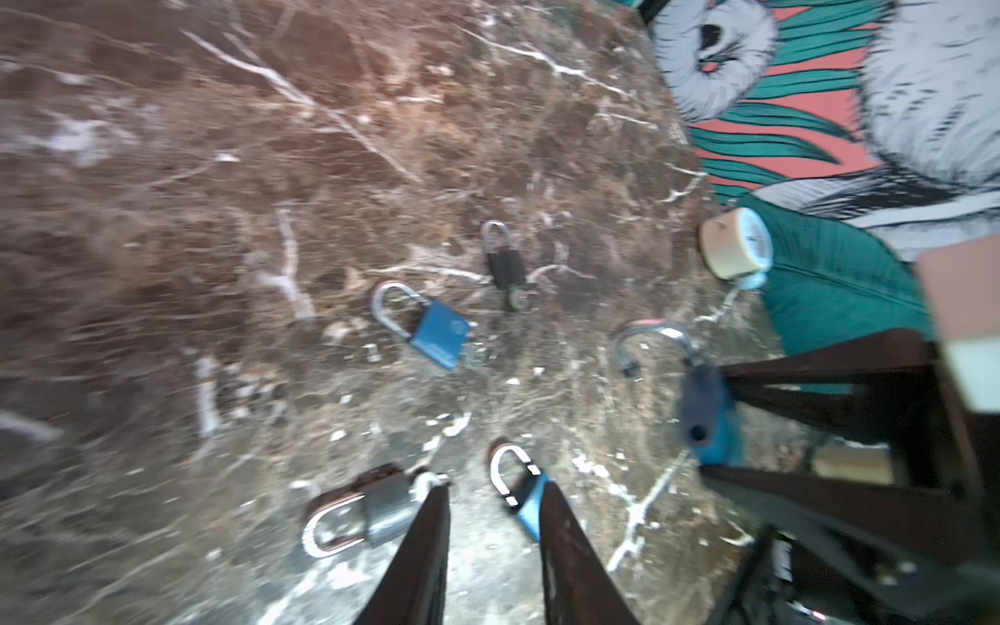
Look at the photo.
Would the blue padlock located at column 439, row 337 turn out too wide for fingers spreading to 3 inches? no
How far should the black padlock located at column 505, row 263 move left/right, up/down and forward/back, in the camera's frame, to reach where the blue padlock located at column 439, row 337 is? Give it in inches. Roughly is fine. 2 inches to the left, 2 inches down, 2 inches back
